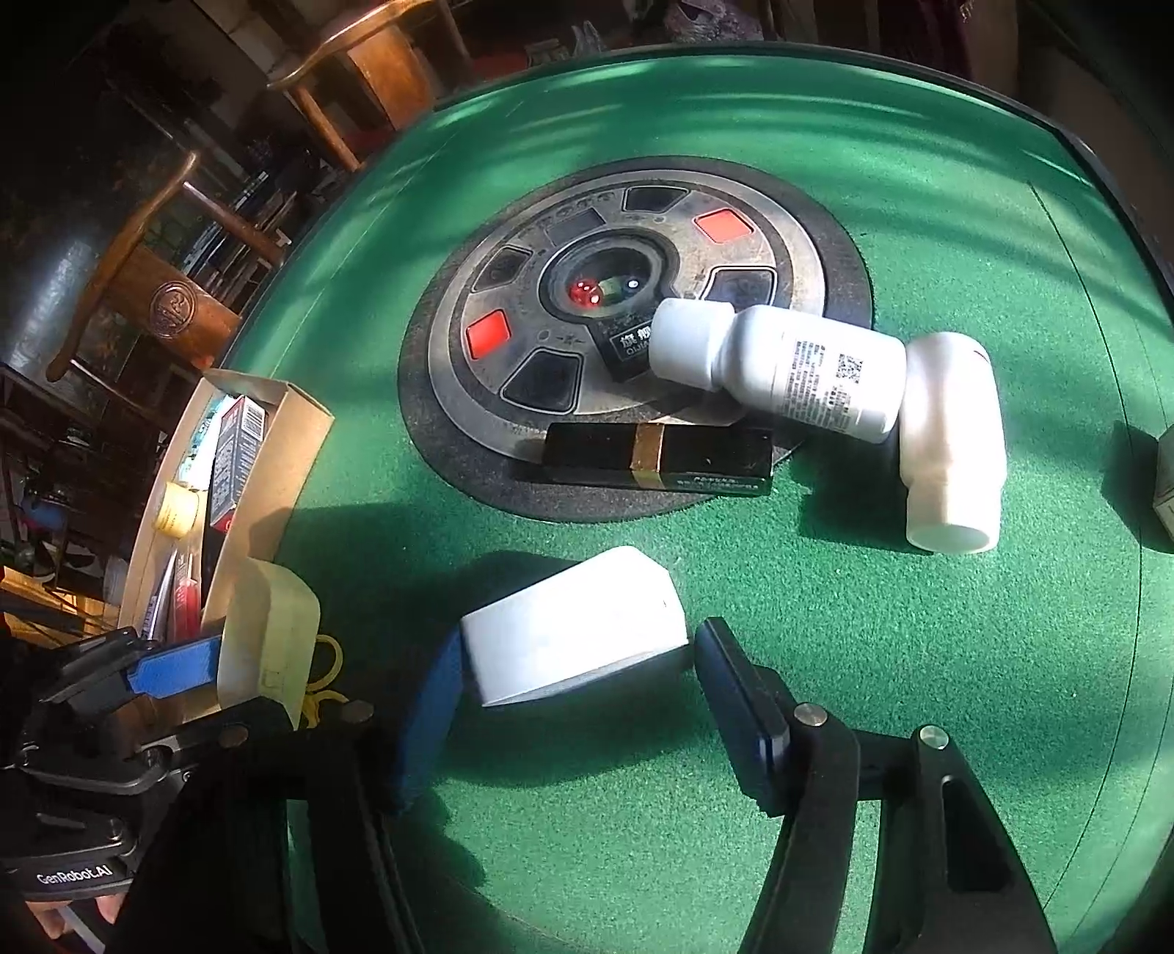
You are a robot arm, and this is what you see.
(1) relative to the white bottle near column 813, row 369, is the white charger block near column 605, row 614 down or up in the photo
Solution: down
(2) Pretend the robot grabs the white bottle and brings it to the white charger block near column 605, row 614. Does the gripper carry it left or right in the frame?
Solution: left
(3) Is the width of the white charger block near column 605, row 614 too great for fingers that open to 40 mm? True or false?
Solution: false
